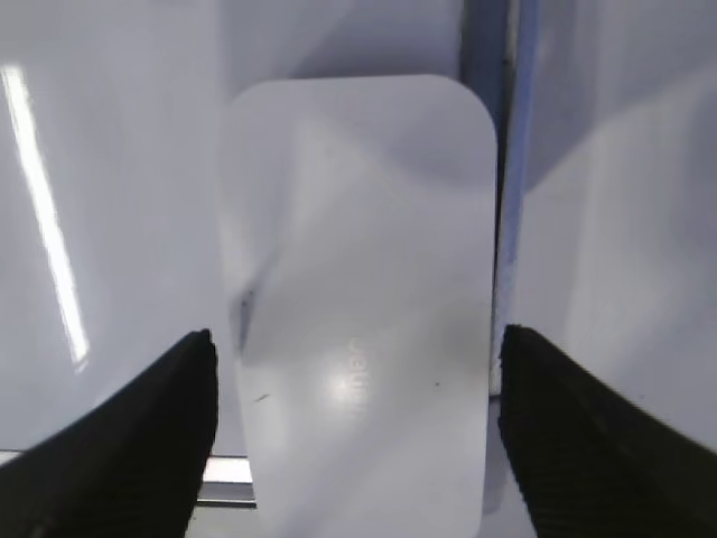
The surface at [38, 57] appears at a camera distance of 14 centimetres.
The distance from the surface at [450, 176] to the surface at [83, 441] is 8 centimetres.
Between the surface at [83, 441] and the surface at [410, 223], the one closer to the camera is the surface at [83, 441].
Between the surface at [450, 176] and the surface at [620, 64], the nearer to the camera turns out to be the surface at [450, 176].
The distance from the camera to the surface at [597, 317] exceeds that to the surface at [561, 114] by 2 centimetres.
